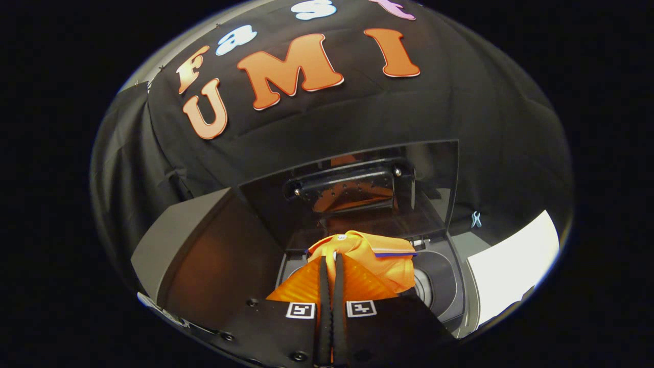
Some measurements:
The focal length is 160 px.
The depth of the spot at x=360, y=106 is 56.1 cm.
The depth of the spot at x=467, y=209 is 87.6 cm.
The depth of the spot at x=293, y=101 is 55.1 cm.
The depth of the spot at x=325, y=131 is 62.9 cm.
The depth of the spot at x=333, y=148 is 67.3 cm.
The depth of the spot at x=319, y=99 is 54.9 cm.
